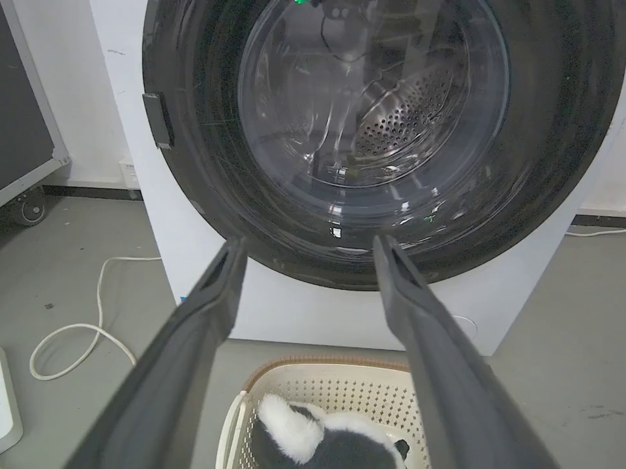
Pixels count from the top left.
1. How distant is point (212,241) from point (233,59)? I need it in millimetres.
My estimate is 258 mm.
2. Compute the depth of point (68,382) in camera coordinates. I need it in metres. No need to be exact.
Around 0.59 m.
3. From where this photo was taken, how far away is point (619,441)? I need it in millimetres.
Approximately 507 mm.
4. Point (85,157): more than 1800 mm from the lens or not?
nope
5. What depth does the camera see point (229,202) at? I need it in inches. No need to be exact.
It's roughly 16 in from the lens.
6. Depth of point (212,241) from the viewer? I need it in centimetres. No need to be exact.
The depth is 49 cm.
